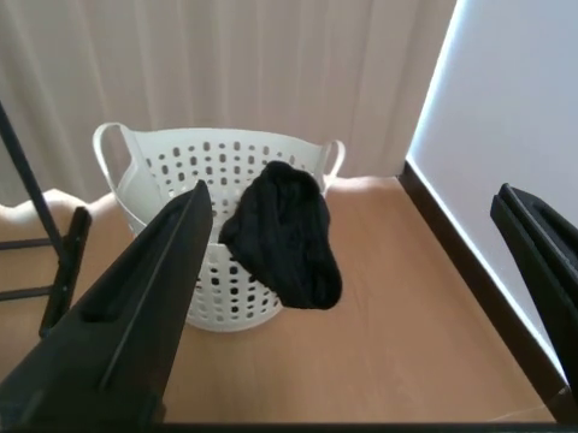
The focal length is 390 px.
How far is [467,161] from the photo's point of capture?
1.032 meters

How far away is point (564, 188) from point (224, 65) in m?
0.814

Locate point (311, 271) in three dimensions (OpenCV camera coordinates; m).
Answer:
(0.038, 0.090, 0.642)

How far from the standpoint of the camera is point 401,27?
3.269 feet

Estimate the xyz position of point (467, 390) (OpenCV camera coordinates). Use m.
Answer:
(0.394, 0.384, 0.827)

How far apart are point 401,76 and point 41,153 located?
1000 millimetres

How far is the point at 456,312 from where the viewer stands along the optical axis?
38.81 inches

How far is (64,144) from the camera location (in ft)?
3.374

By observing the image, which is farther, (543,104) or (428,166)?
(428,166)

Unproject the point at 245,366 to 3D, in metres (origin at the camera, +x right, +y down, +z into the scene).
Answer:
(-0.091, 0.320, 0.849)

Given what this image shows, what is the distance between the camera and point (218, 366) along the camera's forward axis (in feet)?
2.772

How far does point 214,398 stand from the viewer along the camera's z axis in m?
0.793

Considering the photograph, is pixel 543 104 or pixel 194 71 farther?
pixel 194 71

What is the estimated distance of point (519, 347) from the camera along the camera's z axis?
0.878 m

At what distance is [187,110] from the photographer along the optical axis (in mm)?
1066

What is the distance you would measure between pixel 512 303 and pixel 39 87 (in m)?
1.210

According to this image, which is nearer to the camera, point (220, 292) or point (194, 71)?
point (220, 292)

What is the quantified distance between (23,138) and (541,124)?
123.4 cm

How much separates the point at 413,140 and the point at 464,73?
0.321 m

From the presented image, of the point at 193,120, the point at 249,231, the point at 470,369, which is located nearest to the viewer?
the point at 249,231

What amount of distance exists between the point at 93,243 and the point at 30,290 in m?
0.187

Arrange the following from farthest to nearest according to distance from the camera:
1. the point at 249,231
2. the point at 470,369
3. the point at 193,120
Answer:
the point at 193,120, the point at 470,369, the point at 249,231

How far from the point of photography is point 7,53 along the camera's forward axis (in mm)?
890
